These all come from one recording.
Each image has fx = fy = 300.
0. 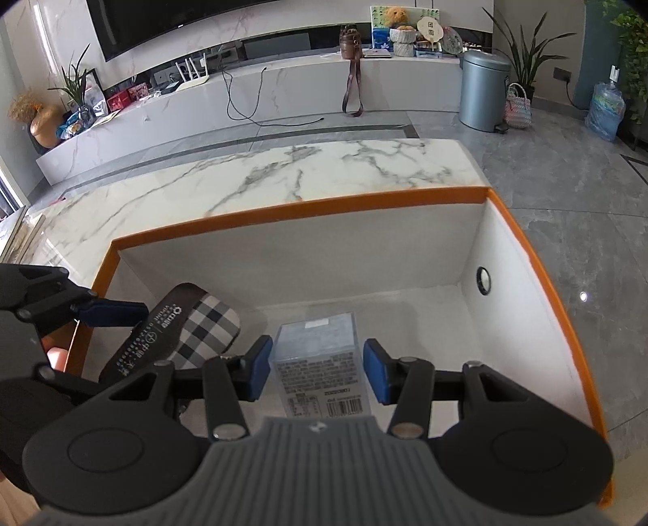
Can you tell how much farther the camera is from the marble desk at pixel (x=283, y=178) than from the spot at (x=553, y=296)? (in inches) 11.4
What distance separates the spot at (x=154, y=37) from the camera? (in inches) 46.0
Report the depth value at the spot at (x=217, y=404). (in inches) 2.6
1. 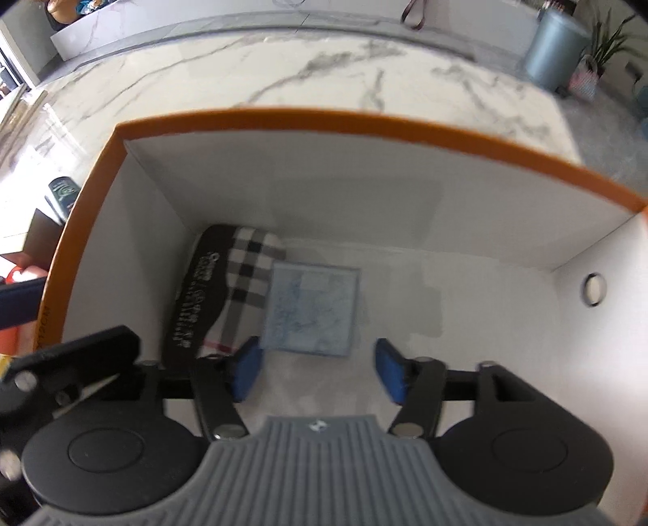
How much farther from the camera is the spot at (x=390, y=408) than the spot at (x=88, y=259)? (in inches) 2.6
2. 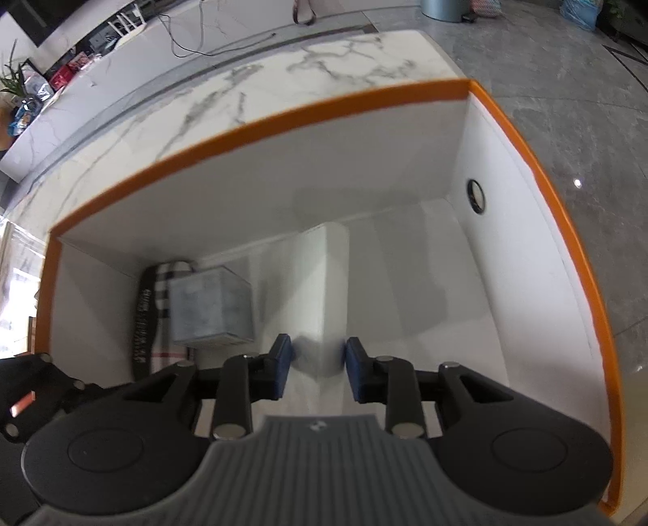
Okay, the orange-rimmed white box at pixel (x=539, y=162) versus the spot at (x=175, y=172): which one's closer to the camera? orange-rimmed white box at pixel (x=539, y=162)
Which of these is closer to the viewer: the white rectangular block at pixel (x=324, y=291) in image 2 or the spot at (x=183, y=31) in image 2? white rectangular block at pixel (x=324, y=291) in image 2
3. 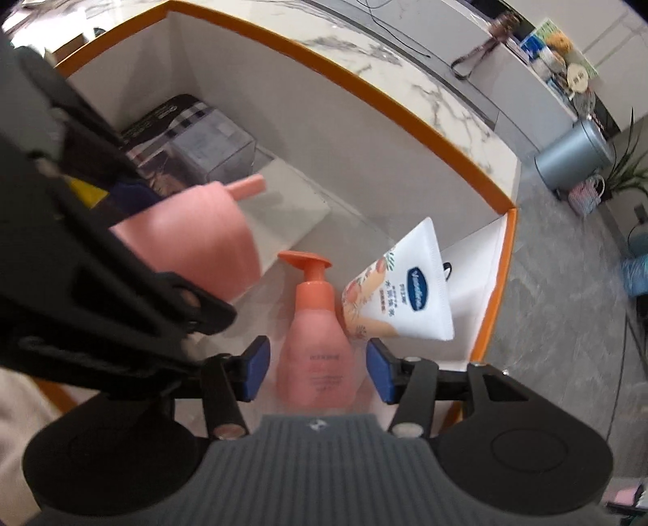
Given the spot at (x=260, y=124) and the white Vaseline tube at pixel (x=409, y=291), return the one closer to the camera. white Vaseline tube at pixel (x=409, y=291)
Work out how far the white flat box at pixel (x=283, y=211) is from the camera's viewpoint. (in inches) 8.1
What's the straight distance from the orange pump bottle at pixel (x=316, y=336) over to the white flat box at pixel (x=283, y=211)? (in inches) 3.5
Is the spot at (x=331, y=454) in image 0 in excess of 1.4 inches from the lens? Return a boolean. true
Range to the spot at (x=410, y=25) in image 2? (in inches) 38.0
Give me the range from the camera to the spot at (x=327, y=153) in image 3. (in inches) 8.4
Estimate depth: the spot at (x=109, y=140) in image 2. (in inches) 15.0
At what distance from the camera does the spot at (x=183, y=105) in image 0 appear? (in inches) 55.4
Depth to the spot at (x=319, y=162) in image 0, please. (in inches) 17.0
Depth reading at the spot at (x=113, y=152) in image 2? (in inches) 14.2
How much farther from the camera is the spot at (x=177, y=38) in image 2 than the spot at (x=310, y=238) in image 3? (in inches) 31.8
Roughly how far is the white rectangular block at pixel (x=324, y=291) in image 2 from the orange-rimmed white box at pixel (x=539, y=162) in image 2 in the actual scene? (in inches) 4.4
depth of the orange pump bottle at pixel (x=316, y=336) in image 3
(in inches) 6.9
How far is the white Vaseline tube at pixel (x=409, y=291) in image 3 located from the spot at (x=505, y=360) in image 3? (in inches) 33.5
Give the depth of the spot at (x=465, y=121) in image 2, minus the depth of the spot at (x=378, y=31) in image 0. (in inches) -43.7
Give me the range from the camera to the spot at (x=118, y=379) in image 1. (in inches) 3.0
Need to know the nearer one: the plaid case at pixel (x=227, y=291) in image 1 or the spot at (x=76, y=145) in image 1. plaid case at pixel (x=227, y=291) in image 1
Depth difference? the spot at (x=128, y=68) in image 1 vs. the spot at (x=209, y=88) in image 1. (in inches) 1.8
